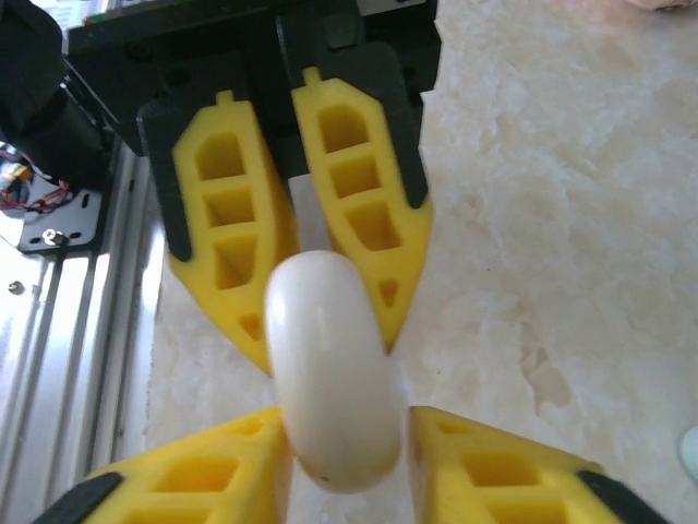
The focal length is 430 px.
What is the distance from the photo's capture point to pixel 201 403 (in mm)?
298

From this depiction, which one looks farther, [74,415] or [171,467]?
[74,415]

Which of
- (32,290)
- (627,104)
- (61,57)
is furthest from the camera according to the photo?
(627,104)

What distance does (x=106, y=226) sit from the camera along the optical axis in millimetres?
372

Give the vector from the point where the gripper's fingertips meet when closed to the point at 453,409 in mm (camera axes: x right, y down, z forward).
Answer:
(68, 60, 191)

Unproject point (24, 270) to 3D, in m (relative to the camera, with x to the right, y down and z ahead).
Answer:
(-0.272, 0.003, 0.356)

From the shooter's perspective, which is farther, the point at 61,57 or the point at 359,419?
the point at 61,57

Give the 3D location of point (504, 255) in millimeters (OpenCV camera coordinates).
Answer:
(119, -8, 330)

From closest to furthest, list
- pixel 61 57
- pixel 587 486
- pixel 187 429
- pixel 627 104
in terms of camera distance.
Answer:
pixel 587 486 < pixel 187 429 < pixel 61 57 < pixel 627 104

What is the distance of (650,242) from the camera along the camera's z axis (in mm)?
325

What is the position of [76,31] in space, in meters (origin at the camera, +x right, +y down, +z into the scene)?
(-0.065, -0.056, 0.101)

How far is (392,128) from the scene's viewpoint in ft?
0.316

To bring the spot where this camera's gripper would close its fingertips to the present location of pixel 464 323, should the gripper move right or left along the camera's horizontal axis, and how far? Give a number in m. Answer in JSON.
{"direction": "right", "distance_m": 0.082}

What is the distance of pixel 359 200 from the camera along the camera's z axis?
9.6cm

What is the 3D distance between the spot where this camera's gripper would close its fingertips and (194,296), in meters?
0.045

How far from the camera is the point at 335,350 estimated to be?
0.248 feet

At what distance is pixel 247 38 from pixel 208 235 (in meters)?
0.051

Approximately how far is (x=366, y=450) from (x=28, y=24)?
0.369 meters

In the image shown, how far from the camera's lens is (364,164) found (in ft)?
0.322

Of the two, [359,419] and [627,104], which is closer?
[359,419]

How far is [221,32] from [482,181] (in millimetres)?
296

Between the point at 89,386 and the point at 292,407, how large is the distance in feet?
0.984

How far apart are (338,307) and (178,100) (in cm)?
6.2

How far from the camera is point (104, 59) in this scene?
4.03 inches

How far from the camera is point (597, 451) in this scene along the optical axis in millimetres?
266

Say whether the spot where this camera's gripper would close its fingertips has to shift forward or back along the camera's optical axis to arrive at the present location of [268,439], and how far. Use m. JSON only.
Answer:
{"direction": "back", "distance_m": 0.019}

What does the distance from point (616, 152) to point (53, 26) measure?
45.4cm
